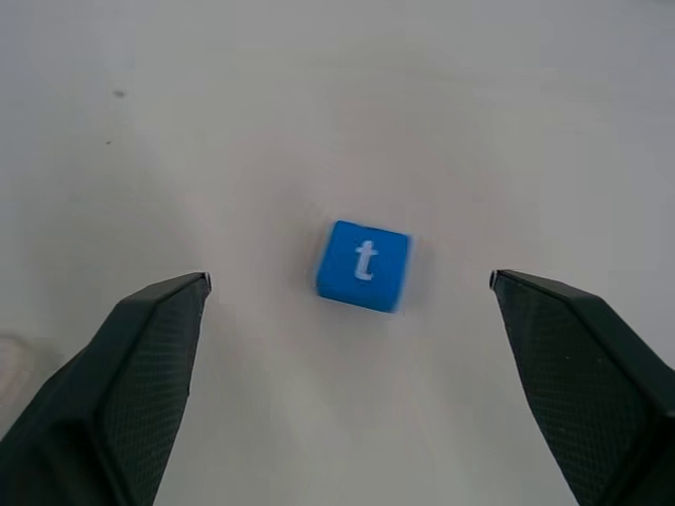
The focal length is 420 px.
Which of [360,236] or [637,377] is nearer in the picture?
[637,377]

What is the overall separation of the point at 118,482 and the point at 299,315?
0.111 meters

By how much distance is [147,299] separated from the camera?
75 mm

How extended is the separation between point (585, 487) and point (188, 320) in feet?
0.260

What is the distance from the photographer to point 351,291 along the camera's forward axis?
6.31 inches

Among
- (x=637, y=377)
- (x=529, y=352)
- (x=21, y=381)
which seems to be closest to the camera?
(x=637, y=377)

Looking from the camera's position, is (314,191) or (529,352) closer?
(529,352)

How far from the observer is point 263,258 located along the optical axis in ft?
0.607

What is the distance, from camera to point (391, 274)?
162 millimetres

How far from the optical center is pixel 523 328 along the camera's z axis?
0.089m

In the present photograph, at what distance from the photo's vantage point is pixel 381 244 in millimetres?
169

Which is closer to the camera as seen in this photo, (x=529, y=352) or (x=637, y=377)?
(x=637, y=377)

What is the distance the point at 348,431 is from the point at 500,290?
0.253 feet

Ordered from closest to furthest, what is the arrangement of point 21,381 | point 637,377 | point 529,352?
point 637,377, point 529,352, point 21,381

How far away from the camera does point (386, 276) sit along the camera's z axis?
161mm

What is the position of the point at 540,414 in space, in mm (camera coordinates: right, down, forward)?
(41, 32, 81)

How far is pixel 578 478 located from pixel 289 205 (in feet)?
0.520

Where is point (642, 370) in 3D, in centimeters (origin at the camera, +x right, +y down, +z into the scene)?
(4.6, 1.7, 6.0)

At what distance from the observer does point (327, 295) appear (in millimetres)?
168

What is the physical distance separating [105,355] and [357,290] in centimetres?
10.7

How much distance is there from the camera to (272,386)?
151mm

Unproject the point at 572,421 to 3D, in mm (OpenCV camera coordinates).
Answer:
(41, 29, 71)
